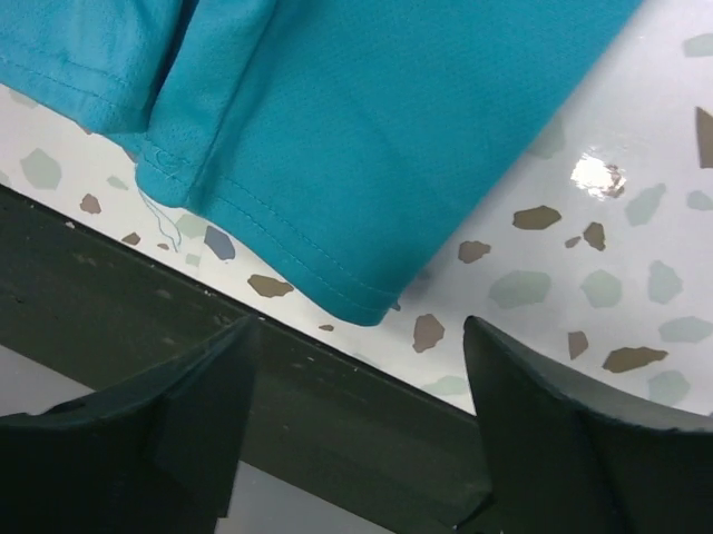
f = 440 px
What depth does the camera see the spot at pixel (x=559, y=303) at? Report lengths in meters.
0.151
Okay, the shirt at (x=334, y=134) versus the spot at pixel (x=135, y=194): which one's closer to the camera?
shirt at (x=334, y=134)
At what distance from the camera does the spot at pixel (x=250, y=110) appear? Report lengths in meters.
0.132
Which is the closer of the two, the spot at pixel (x=70, y=288) or the spot at pixel (x=267, y=91)?
spot at pixel (x=267, y=91)
Estimate how far from the lens the spot at pixel (x=447, y=193) is. Report lengths in meters.
0.131
From this vantage point, how far off is the spot at pixel (x=127, y=450)? Report lengths in meters.
0.066
Estimate the distance that separates the spot at pixel (x=447, y=193) and the shirt at (x=334, y=134). Report lengths in meters.
0.038
What distance separates the spot at pixel (x=559, y=303) from the spot at pixel (x=70, y=288)? Report lengths in meters.
0.214
